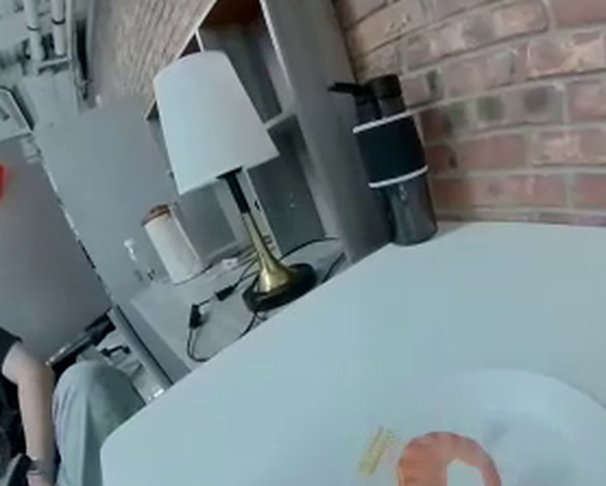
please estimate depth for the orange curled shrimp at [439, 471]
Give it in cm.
9.4 cm
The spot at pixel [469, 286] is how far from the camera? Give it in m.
0.312 m
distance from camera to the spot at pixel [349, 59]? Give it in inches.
23.7 in
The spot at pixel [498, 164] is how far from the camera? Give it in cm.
43.8 cm
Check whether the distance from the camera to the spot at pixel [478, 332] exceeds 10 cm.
Yes
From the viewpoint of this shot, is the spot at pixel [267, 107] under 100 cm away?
Yes
